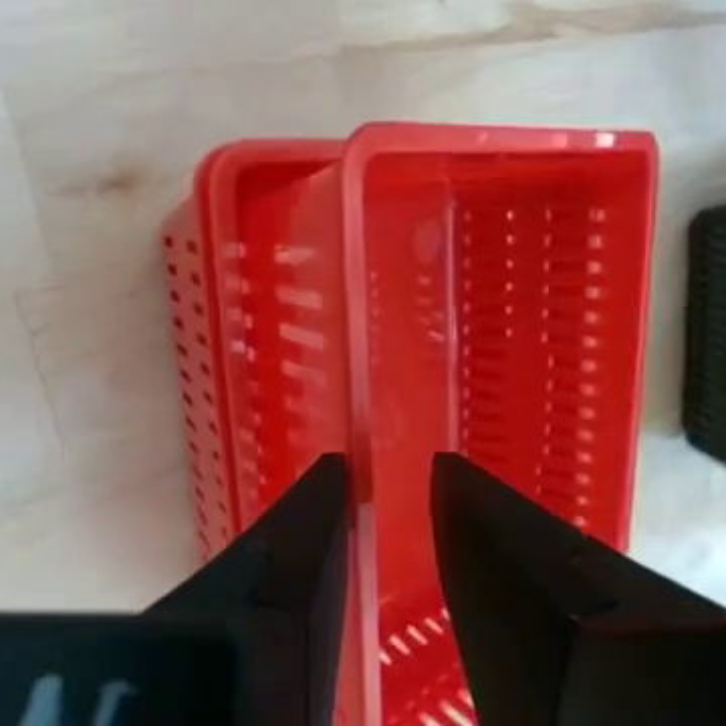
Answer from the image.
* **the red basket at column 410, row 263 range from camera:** 0.202m
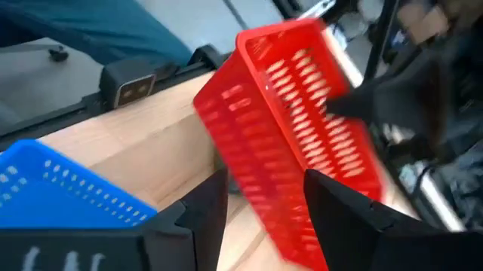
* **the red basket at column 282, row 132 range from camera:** 0.148m
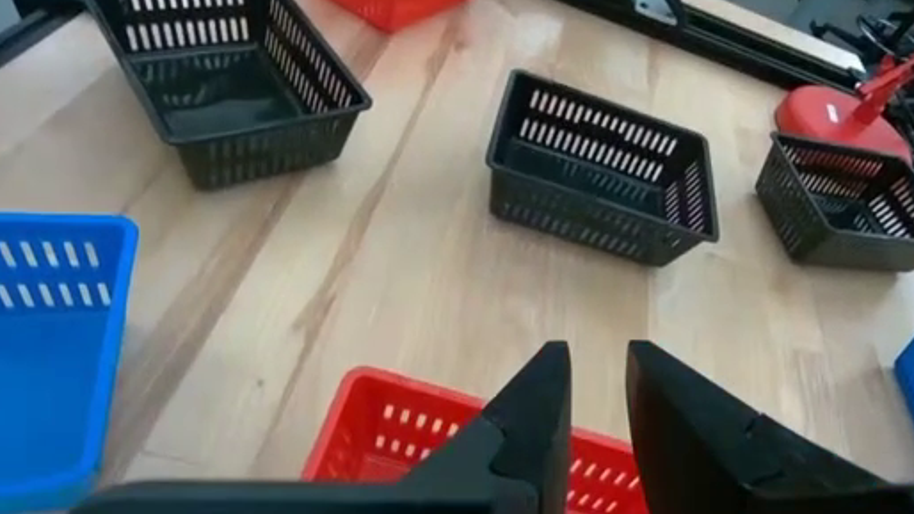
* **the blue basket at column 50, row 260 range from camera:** 0.239m
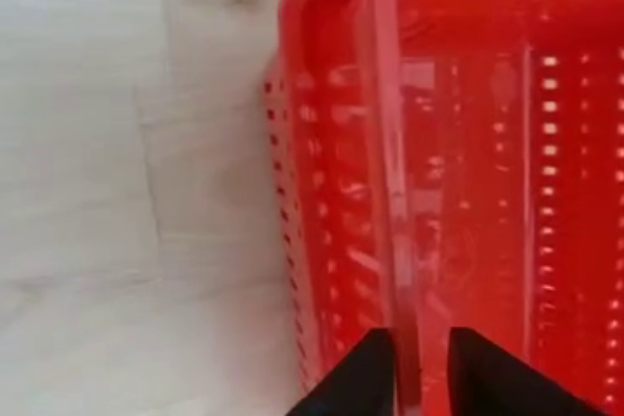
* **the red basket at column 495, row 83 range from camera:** 0.178m
